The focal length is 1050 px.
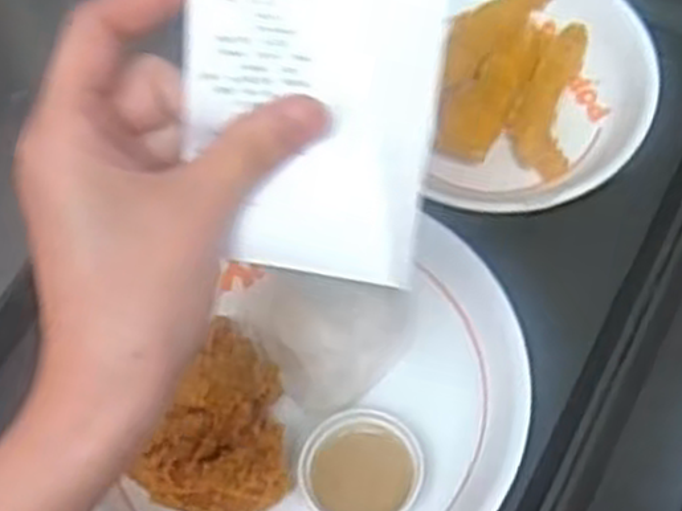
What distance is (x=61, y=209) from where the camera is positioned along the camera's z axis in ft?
0.989

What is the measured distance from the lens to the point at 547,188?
0.555 metres

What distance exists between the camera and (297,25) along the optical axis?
0.316 metres

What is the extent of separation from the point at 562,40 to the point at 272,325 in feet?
0.772

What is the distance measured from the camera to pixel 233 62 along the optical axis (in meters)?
0.315

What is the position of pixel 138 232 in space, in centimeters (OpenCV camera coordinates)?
(-5.7, -0.6, 29.8)

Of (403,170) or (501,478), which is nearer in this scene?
(403,170)

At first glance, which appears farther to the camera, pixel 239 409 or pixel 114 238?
pixel 239 409

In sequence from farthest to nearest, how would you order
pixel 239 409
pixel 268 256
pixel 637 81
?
pixel 637 81 → pixel 239 409 → pixel 268 256

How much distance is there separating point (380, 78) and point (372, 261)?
5.5cm

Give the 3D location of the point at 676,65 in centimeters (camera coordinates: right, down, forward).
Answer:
(19.2, -10.9, 60.3)

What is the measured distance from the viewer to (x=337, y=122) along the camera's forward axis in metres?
0.320

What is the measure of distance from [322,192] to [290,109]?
28mm

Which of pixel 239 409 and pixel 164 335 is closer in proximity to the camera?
pixel 164 335

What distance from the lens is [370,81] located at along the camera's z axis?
0.316m

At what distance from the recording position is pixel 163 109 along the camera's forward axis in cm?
32.9

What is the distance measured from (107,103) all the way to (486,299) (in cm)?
24.4

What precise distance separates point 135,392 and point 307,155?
0.290ft

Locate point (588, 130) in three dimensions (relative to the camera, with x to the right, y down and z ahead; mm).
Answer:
(139, -70, 587)

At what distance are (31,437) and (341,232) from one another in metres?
0.110

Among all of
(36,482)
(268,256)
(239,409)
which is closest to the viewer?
(36,482)

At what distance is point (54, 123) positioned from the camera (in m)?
0.302

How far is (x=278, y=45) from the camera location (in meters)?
0.317
